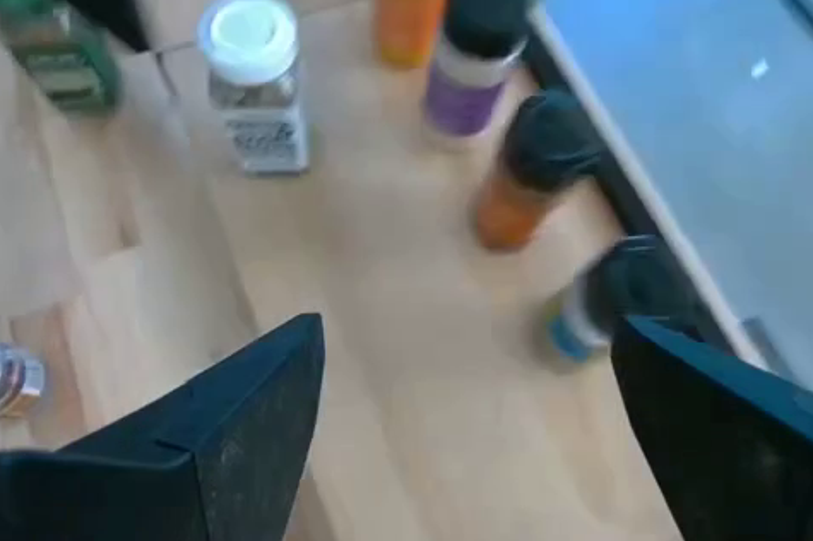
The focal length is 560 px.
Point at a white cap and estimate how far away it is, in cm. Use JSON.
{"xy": [247, 36], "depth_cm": 25.5}
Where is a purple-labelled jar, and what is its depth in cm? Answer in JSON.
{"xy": [483, 36], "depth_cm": 27.2}
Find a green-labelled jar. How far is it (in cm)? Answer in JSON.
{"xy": [57, 45], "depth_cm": 33.4}
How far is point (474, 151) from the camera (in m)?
0.371
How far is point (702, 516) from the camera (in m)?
0.078
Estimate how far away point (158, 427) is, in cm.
6.3
